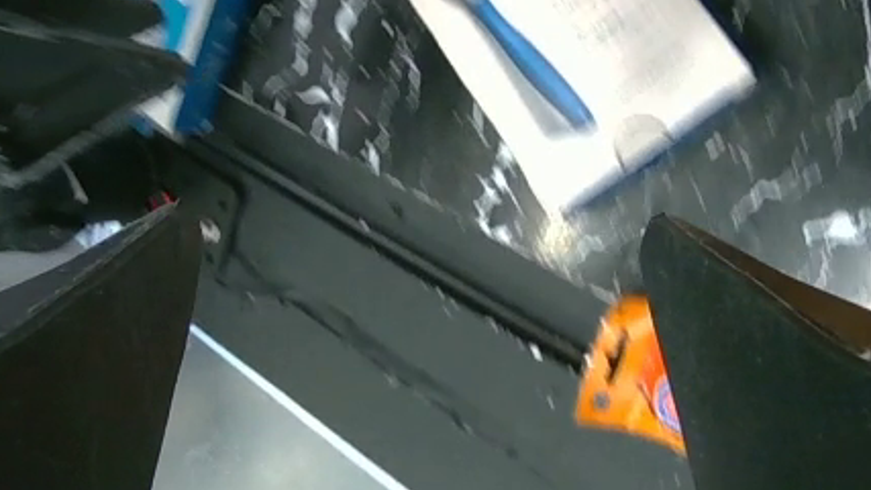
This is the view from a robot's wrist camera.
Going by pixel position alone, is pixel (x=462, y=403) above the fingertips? No.
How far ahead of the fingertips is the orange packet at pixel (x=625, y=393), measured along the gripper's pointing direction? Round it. Roughly 0.07 m.
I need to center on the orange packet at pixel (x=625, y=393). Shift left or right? Looks like right.
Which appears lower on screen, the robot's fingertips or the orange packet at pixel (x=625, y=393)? The orange packet at pixel (x=625, y=393) is lower in the picture.
